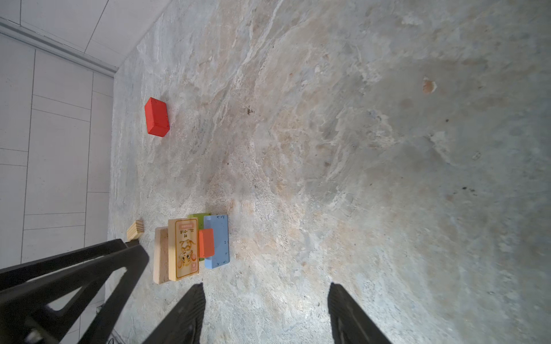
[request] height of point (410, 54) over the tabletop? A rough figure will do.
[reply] Its height is 0 millimetres.
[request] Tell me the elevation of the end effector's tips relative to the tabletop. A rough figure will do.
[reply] The drop is 102 millimetres.
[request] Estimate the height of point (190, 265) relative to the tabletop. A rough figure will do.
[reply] It's 56 millimetres up.
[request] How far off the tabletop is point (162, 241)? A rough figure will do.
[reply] It's 72 millimetres up.
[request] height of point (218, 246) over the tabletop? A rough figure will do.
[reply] It's 18 millimetres up.
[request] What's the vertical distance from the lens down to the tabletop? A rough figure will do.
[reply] It's 178 millimetres up.
